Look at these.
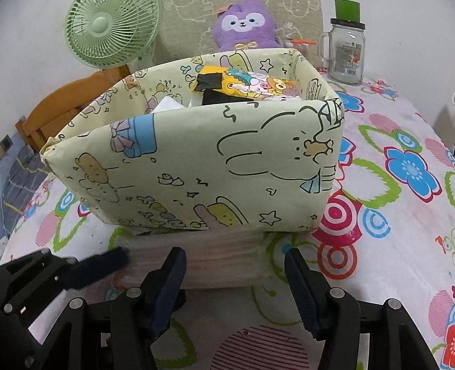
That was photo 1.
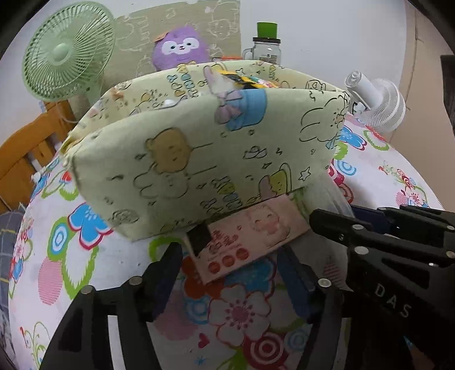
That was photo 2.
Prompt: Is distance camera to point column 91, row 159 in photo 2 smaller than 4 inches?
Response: Yes

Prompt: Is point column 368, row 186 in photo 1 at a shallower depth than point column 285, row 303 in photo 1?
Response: No

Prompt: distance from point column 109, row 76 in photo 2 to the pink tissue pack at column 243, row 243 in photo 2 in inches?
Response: 22 inches

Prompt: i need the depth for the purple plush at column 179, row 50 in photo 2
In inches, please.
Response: 13 inches

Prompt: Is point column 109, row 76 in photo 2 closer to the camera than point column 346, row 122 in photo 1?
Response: No

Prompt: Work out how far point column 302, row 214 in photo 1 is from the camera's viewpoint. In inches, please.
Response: 5 inches

